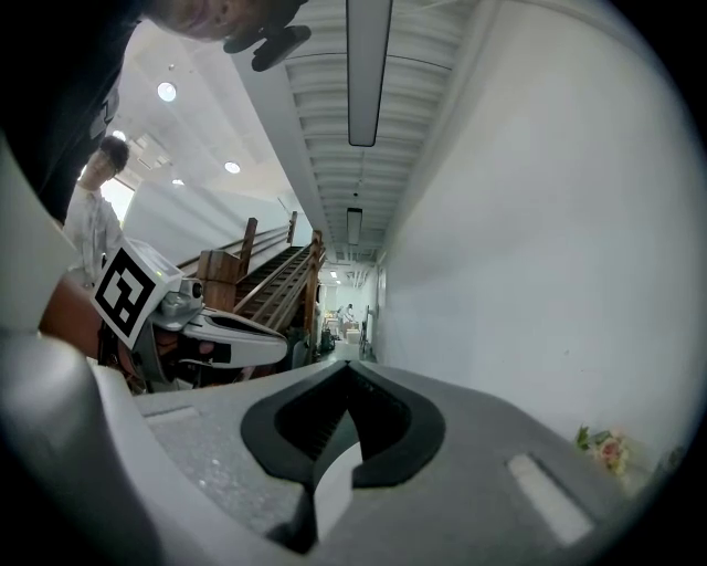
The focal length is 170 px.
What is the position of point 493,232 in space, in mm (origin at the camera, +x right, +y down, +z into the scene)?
(602, -199, 534)

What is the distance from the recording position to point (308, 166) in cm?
156.4

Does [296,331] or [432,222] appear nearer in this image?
[432,222]

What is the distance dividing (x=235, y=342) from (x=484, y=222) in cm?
89.8

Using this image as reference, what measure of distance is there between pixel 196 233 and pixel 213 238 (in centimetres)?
38.9

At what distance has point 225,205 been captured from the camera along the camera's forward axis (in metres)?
2.410

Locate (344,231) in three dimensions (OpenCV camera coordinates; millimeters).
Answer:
(-56, -1024, 3343)

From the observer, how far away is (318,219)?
2544 millimetres

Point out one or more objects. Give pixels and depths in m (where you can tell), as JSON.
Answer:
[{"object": "ribbed white ceiling", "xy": [331, 133], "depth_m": 1.202}, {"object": "long strip lamp", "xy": [365, 66]}]

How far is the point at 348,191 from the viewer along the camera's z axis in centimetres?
207.4

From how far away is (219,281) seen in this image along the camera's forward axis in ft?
2.349

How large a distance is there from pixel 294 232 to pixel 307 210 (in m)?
2.805

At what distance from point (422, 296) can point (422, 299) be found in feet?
0.078

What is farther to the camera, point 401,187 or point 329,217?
point 329,217

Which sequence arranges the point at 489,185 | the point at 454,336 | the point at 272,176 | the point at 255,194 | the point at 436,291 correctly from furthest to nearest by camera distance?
the point at 255,194
the point at 272,176
the point at 436,291
the point at 454,336
the point at 489,185

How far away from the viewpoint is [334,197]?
2.215 m

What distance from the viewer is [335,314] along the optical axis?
397.1 cm

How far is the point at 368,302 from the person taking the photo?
3.863m
